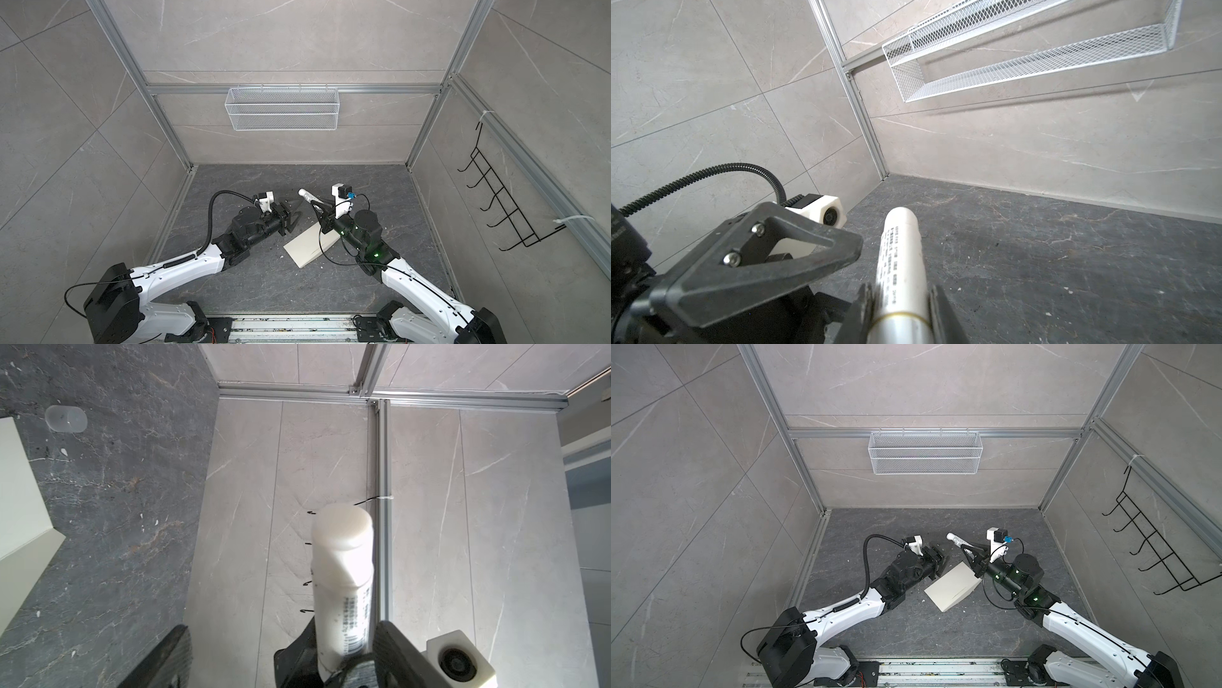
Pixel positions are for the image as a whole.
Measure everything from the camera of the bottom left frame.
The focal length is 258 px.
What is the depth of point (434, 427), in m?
0.731
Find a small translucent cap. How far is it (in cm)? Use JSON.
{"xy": [66, 419], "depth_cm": 26.2}
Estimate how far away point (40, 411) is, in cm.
25.8
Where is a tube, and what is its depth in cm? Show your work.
Pixel: (342, 578)
Endpoints: (312, 592), (372, 591)
Span in the image = √((372 - 312)² + (592 - 591)²) = 60 px
Physical span ≈ 2.3 cm
Depth = focal length · physical span / span in the image = 258 · 2.3 / 60 = 9.9 cm
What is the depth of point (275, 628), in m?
0.638
